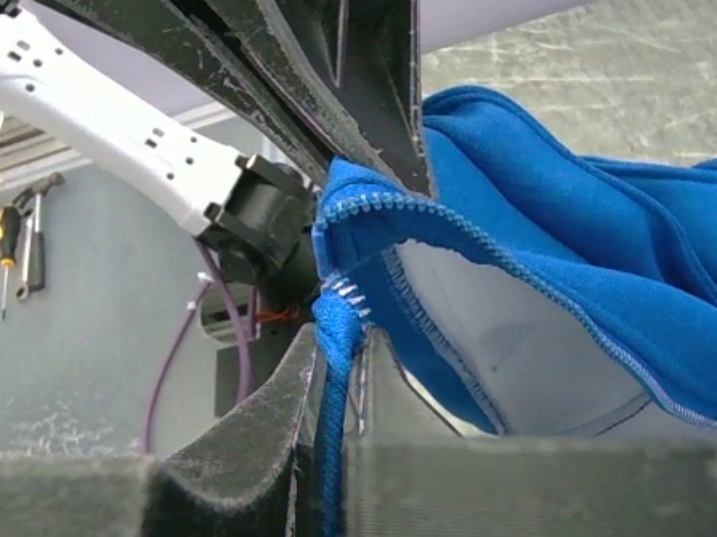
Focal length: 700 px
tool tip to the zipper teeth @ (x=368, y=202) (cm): 3.1
